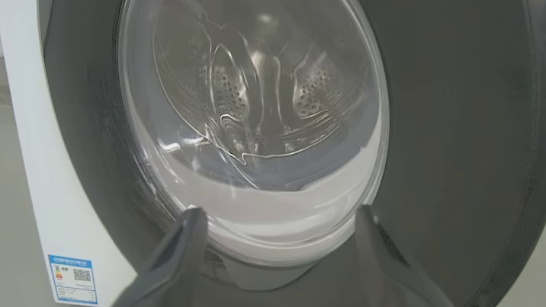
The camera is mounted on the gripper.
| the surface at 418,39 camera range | 19.9 centimetres |
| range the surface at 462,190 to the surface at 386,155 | 5.2 centimetres |
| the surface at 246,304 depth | 34.7 centimetres |
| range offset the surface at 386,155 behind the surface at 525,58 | 7.8 centimetres |
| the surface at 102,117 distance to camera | 40.9 centimetres |
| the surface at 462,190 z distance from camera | 20.4 centimetres |
